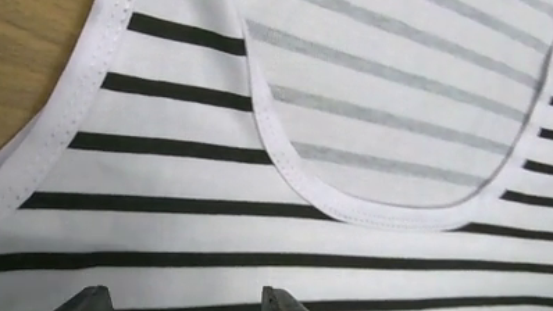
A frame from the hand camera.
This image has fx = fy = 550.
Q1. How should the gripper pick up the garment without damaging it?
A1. Pinch the fabric gently, without yanking.

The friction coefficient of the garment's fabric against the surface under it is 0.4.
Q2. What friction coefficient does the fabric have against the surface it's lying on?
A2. The fabric's friction coefficient against that surface is 0.4.

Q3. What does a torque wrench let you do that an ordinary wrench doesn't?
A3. It lets you tighten a bolt or nut to a specific torque.

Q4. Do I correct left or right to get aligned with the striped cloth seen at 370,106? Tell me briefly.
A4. right

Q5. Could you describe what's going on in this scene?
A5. A garment is spread out on a brown, wood-look surface and fills most of the view. The dark tips of a gripper peek in at the bottom edge, just over the fabric.

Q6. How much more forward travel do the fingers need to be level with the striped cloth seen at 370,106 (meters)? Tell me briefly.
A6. The striped cloth seen at 370,106 is 0.098 metres ahead.

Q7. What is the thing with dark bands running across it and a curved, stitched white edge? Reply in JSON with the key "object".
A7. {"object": "sleeveless top"}

